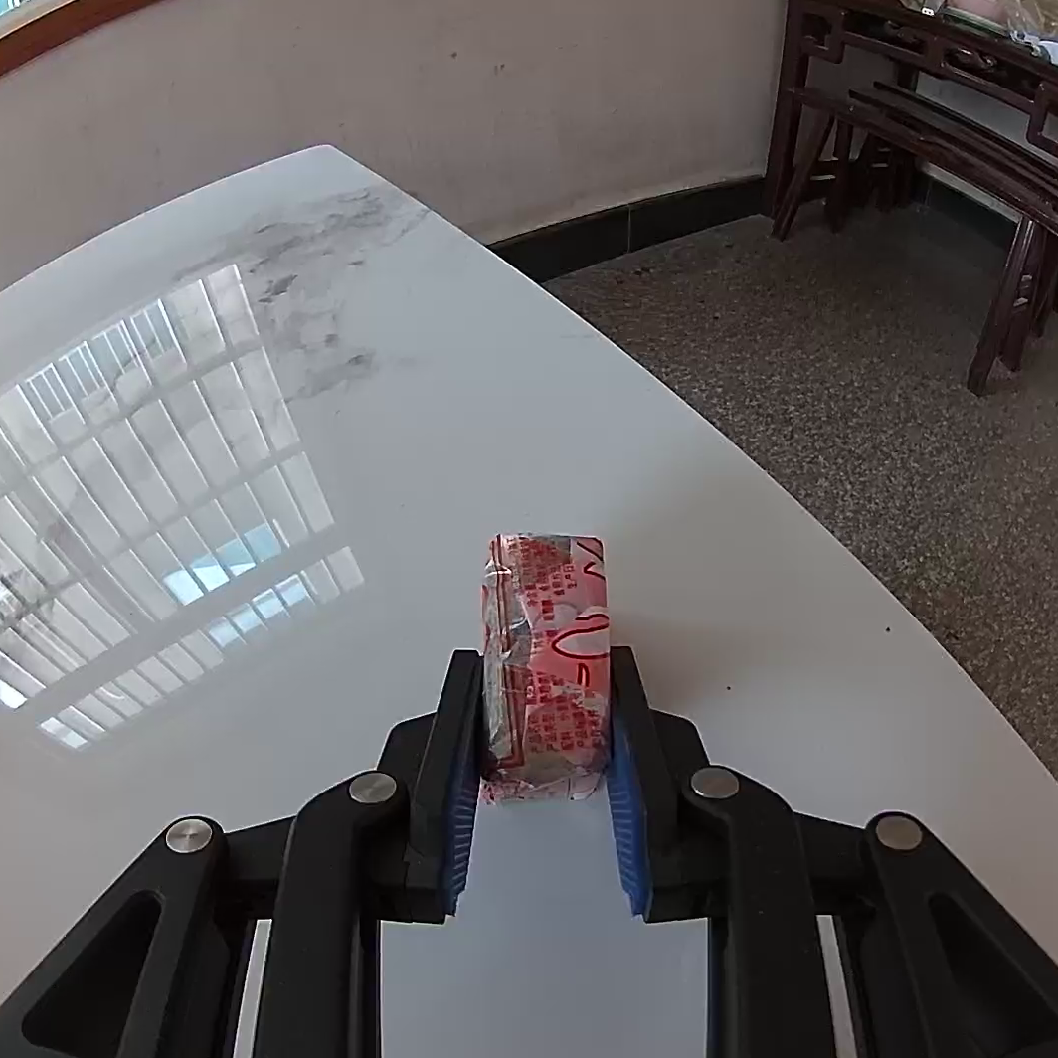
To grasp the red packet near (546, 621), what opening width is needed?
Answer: 0.8 in, roughly.
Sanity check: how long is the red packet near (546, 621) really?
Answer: It measures roughly 1.9 in.
